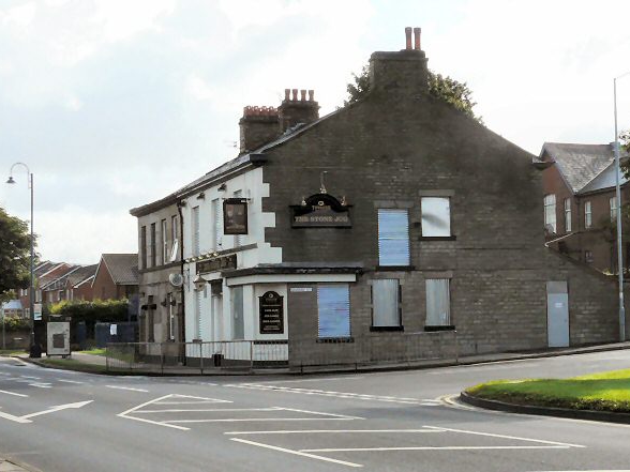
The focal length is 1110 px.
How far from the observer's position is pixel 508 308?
138 ft

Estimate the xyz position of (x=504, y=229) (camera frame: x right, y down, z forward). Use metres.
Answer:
(7.25, -0.25, 42.53)

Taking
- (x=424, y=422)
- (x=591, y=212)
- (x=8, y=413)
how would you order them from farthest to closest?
(x=591, y=212) > (x=8, y=413) > (x=424, y=422)

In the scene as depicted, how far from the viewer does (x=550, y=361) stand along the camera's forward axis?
116 ft

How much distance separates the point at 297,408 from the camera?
21.3 m

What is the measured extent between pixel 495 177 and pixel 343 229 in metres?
6.55

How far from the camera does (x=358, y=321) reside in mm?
40150

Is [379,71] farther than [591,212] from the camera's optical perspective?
No

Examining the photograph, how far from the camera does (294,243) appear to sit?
39.9 m

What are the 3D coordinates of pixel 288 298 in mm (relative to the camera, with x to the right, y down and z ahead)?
(-930, 2202, 39348)

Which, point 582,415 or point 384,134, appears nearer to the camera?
point 582,415

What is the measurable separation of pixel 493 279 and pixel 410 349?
5242 millimetres

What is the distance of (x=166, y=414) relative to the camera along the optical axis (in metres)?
19.9

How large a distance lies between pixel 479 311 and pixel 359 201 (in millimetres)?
6217

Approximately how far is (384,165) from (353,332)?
6346mm

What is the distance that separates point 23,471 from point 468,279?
31014 mm

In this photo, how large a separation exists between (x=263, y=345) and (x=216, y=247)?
724cm

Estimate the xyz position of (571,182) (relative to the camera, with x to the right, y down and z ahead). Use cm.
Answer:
(1809, -378, 7818)

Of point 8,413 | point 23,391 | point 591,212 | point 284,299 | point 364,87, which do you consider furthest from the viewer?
point 591,212

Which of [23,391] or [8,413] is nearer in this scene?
[8,413]

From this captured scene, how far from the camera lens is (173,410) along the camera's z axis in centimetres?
2087

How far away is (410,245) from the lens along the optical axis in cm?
4136

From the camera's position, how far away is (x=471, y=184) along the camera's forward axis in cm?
4226
